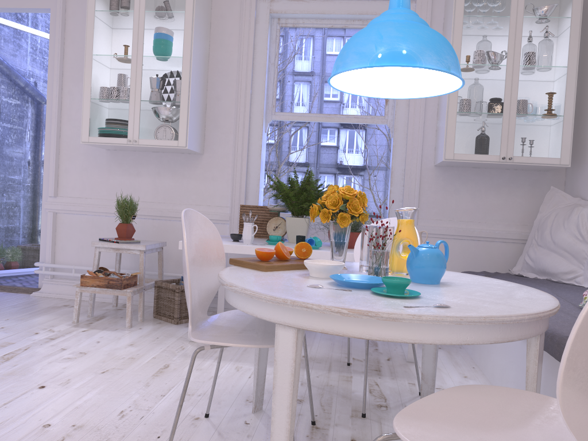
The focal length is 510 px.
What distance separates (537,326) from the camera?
142 cm

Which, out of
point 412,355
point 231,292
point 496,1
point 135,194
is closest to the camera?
point 231,292

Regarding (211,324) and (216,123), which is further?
(216,123)

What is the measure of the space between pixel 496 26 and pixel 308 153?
409cm

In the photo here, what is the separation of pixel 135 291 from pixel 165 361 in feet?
2.78

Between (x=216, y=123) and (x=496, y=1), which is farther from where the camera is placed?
(x=216, y=123)

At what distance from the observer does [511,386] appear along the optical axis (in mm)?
2348

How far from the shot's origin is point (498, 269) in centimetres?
381

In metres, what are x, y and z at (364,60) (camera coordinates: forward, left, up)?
(1.94, -0.27, 0.61)

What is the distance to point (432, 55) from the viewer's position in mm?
1909

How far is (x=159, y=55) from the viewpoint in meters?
3.68

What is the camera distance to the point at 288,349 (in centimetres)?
138

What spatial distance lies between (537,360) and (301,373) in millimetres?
1422

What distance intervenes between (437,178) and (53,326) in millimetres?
2877

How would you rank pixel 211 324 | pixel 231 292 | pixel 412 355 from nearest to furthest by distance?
1. pixel 231 292
2. pixel 211 324
3. pixel 412 355

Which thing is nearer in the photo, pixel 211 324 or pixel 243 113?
pixel 211 324

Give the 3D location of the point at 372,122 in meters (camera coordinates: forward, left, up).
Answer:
(4.02, -0.62, 0.77)

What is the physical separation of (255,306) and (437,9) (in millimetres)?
3214

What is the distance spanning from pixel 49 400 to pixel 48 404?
44mm

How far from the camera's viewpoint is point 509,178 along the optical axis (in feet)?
12.4

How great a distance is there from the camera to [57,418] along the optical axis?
1.96 meters

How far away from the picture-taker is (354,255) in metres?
2.76

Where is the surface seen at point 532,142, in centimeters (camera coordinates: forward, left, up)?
(338, -158, 52)
